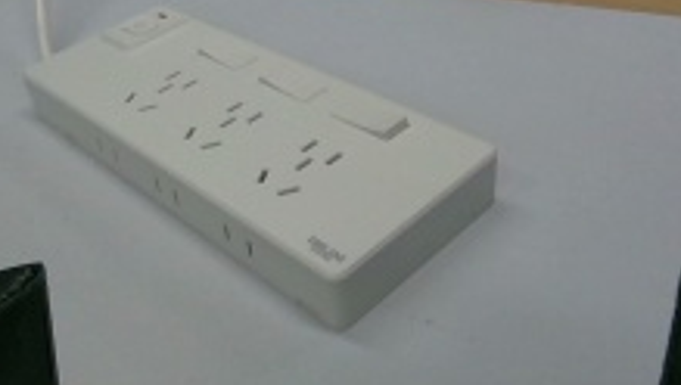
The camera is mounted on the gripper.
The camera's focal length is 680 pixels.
Nearer to camera: the spot at pixel (499, 259), or the spot at pixel (533, 20)? Answer: The spot at pixel (499, 259).
Which object, the spot at pixel (536, 246) or the spot at pixel (570, 72), has more distance to the camera? Answer: The spot at pixel (570, 72).
Is the power strip at pixel (259, 159) less than 100 millimeters away from where the picture was taken? Reply YES or NO. Answer: NO.
What's the distance from my viewpoint to the spot at pixel (328, 125) (mm)? Answer: About 264 millimeters.
